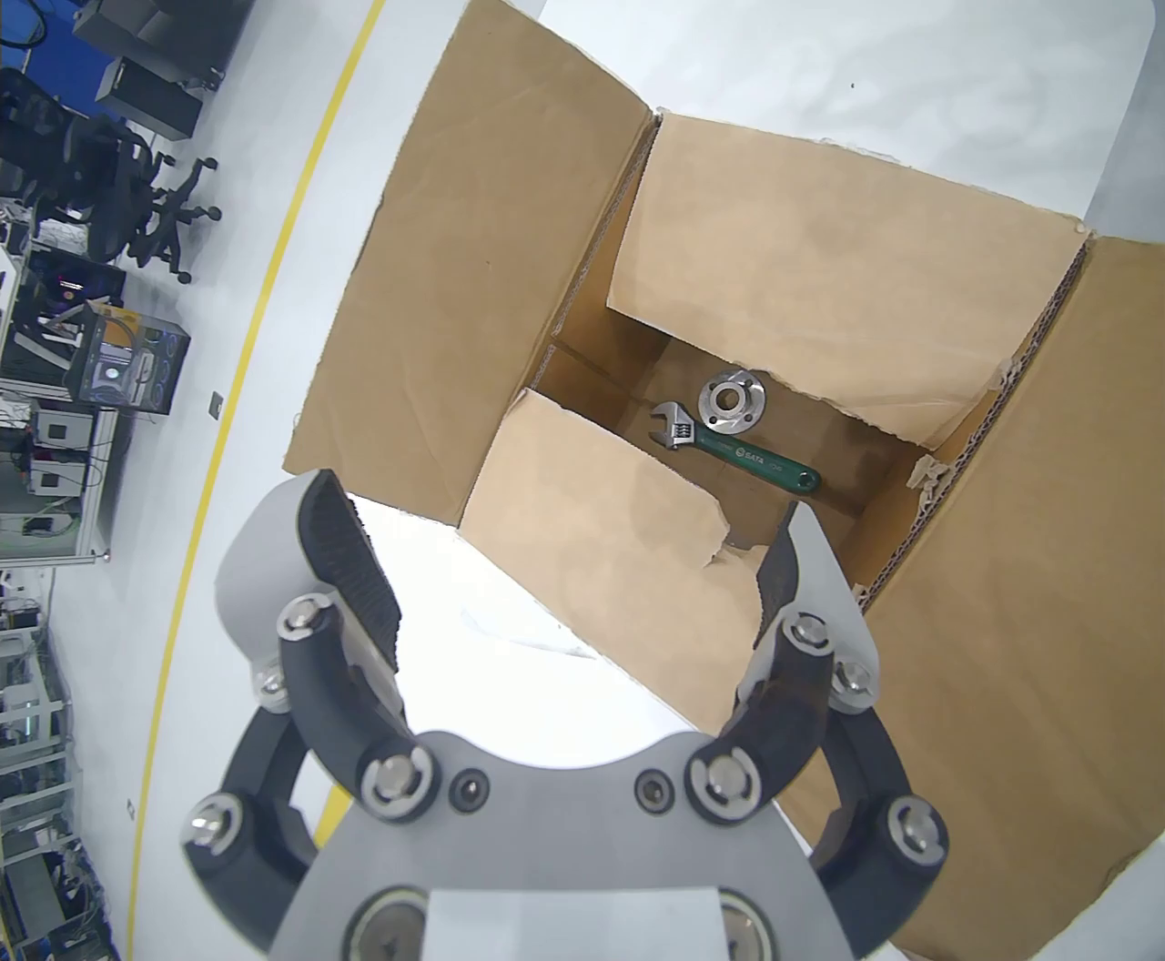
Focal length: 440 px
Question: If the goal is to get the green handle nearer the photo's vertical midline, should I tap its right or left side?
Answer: right

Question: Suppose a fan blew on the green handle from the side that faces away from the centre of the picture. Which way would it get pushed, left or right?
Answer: left

